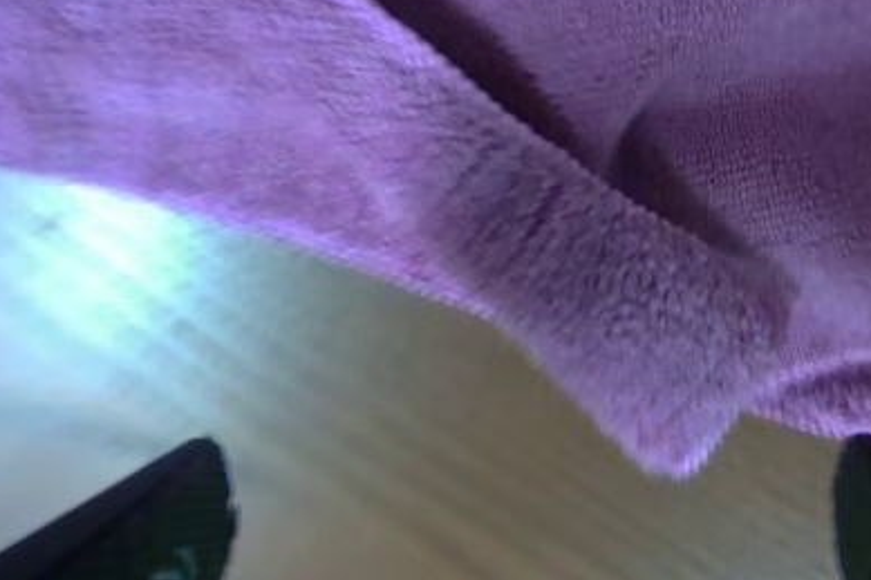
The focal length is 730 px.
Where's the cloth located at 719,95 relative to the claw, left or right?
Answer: right
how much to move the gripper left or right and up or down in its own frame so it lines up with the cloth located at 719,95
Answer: 3.9 centimeters to the right, 3.5 centimeters up.
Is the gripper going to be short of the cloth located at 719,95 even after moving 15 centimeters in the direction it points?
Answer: No.
